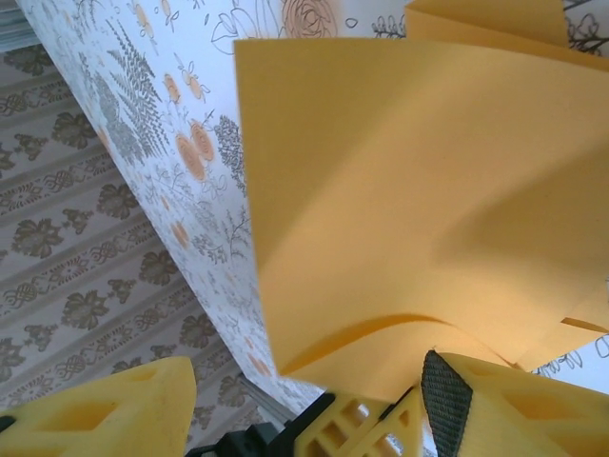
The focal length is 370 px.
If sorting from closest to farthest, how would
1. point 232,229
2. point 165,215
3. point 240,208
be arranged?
1. point 240,208
2. point 232,229
3. point 165,215

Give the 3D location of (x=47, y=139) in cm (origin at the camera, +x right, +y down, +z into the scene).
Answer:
(-43.8, -14.9, 61.8)

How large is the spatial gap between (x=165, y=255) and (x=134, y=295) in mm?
87

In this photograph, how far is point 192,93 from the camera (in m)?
0.23

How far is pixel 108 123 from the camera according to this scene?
47.2cm

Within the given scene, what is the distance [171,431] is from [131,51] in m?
0.28

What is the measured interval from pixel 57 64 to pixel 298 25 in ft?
1.89

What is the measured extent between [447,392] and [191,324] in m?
0.69

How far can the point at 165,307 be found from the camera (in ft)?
2.24

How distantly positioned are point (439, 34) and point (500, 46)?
16mm

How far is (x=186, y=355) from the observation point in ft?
2.27

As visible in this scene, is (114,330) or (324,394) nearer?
(324,394)

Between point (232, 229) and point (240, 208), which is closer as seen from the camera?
point (240, 208)

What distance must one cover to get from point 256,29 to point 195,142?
0.13 m

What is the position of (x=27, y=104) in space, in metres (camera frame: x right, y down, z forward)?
(-0.465, -0.206, 0.609)

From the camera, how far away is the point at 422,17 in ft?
0.30

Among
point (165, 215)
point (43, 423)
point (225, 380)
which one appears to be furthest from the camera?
point (225, 380)

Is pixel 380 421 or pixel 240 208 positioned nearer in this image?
pixel 380 421

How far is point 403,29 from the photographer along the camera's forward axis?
0.10 metres

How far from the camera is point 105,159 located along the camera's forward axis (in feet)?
2.15

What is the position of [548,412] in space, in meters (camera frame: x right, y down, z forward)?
(0.042, 0.032, 0.064)

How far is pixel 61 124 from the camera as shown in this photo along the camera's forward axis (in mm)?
630

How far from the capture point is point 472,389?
6.8 centimetres
